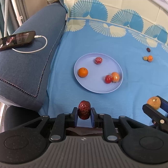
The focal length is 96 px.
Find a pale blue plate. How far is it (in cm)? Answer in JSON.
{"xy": [87, 85], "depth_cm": 36.3}
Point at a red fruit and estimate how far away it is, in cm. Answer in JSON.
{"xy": [98, 60], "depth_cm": 40.2}
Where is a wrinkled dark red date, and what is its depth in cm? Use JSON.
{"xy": [84, 110], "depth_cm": 13.6}
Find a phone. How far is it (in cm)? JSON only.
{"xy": [15, 40], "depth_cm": 23.1}
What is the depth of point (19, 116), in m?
0.23
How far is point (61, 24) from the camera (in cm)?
47.0
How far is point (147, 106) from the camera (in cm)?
13.4
